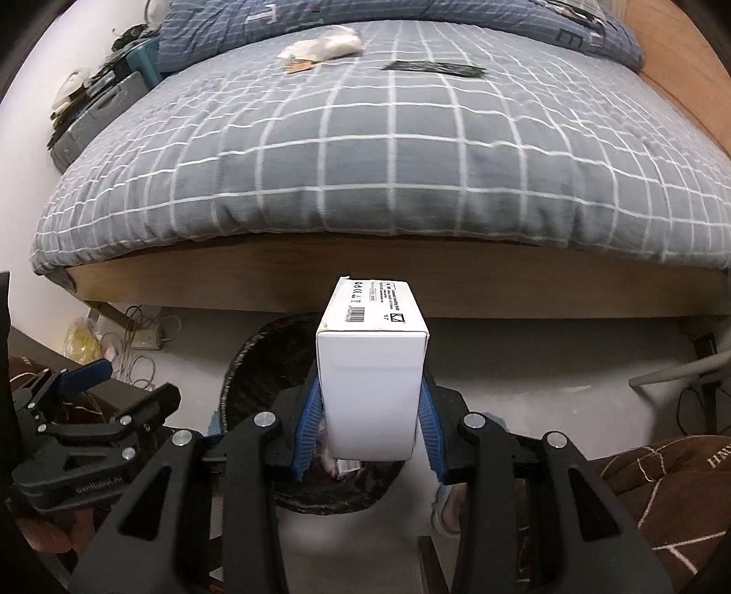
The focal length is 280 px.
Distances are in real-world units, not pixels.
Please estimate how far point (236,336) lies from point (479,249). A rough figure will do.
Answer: Approximately 26 inches.
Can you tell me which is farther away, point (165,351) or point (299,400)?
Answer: I think point (165,351).
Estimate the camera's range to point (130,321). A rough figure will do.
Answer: 28 inches, roughly.
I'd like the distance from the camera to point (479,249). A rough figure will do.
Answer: Estimated at 10 inches.
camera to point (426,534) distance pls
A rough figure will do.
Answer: Looks like 17 inches.
